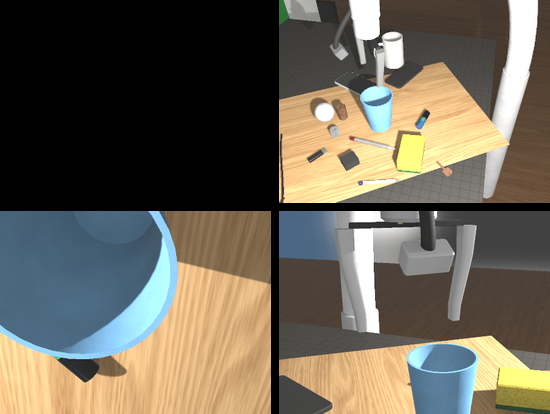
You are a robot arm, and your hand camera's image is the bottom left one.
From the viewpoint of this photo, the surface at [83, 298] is 19.1 centimetres away.
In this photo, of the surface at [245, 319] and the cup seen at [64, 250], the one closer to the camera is the cup seen at [64, 250].
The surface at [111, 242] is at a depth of 24.3 centimetres.
